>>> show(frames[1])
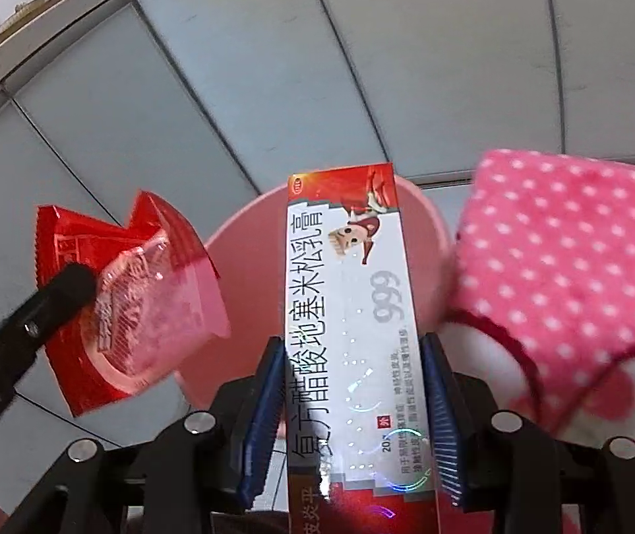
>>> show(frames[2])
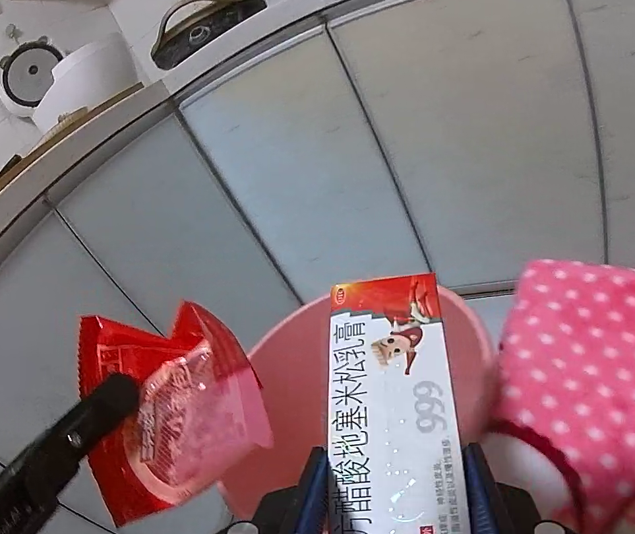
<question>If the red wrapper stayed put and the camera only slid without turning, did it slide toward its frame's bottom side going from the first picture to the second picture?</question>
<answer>no</answer>
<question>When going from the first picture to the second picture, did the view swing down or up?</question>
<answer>up</answer>
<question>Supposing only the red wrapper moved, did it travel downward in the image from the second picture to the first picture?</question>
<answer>no</answer>
